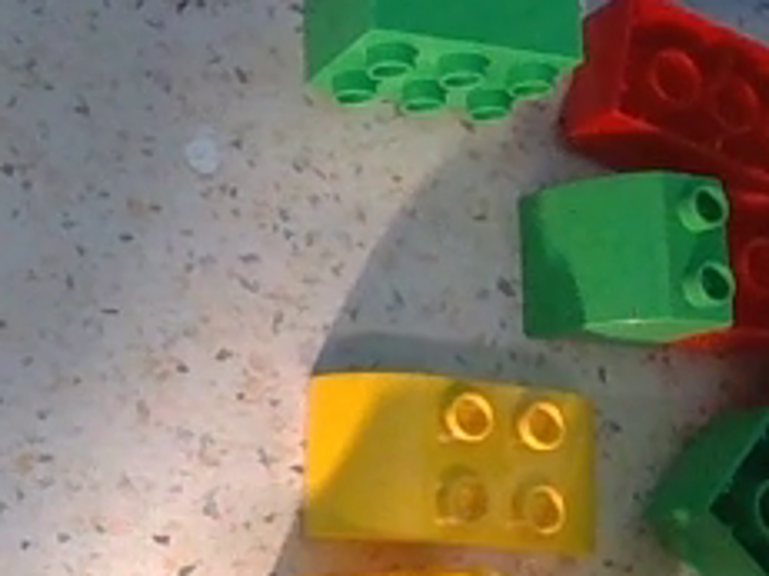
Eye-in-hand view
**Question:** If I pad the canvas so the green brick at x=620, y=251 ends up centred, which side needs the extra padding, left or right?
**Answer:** Right.

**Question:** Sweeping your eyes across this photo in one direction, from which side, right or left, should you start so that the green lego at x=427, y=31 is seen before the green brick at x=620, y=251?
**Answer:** Left.

